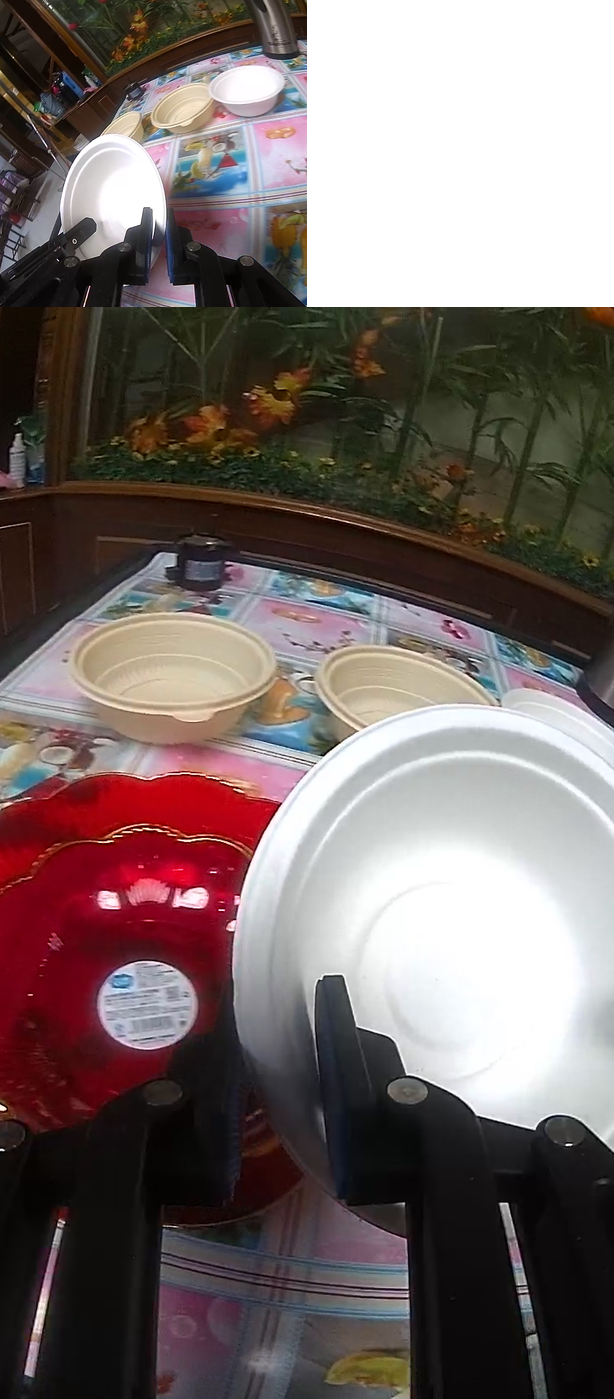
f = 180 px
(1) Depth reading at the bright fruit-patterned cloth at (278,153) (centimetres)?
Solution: 20.8
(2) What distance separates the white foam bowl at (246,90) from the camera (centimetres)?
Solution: 31.4
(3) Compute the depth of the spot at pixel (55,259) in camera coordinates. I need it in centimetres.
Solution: 9.2
